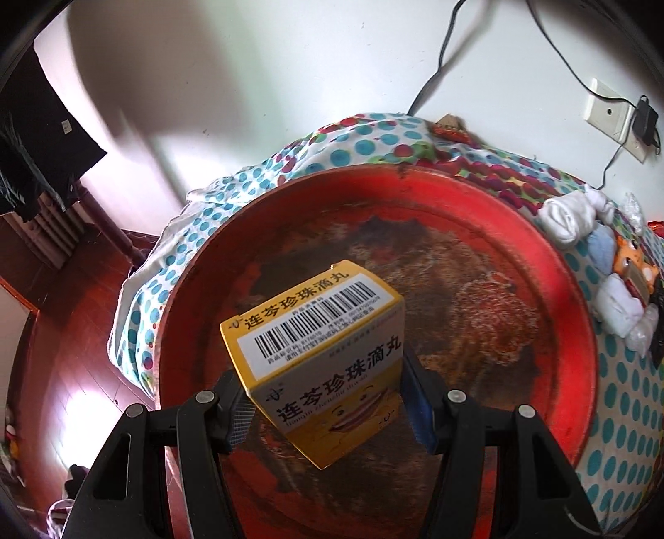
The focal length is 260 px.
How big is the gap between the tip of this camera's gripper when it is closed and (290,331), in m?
0.060

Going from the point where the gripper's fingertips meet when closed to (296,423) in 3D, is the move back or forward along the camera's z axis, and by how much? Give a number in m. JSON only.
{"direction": "back", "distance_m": 0.051}

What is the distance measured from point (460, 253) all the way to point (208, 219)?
0.492 meters

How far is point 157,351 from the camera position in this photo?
143 millimetres

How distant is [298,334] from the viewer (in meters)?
0.074

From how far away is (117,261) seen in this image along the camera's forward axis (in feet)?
3.768

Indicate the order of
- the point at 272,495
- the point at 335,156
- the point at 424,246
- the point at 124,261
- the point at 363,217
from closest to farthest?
the point at 272,495, the point at 424,246, the point at 363,217, the point at 335,156, the point at 124,261

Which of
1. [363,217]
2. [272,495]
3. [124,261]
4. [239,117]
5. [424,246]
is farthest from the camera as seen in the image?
[124,261]

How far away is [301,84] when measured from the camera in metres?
0.338

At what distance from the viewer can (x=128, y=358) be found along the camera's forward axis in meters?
0.316

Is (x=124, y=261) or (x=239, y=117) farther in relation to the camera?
(x=124, y=261)

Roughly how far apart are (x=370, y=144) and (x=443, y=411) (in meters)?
0.302

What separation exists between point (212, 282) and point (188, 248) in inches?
12.94

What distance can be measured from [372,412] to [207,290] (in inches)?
6.31

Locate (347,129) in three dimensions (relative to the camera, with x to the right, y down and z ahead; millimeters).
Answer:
(22, -204, 300)

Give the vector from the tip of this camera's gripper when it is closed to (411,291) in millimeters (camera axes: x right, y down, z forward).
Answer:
(62, -27, 62)

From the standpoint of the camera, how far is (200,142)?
50.2 cm

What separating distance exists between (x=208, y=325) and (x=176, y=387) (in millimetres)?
61

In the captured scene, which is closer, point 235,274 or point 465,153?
point 235,274

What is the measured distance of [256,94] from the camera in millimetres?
369

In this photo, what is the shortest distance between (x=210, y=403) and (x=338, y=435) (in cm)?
5.6

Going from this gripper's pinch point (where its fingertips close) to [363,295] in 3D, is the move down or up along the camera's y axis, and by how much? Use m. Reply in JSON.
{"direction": "up", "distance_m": 0.030}

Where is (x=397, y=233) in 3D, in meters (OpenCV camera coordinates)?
(0.061, -0.044, 0.225)

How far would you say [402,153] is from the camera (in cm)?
27.7

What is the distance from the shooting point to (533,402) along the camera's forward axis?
128mm

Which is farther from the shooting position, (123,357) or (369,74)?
(123,357)

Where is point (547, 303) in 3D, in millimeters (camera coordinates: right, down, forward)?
(188, 19, 163)
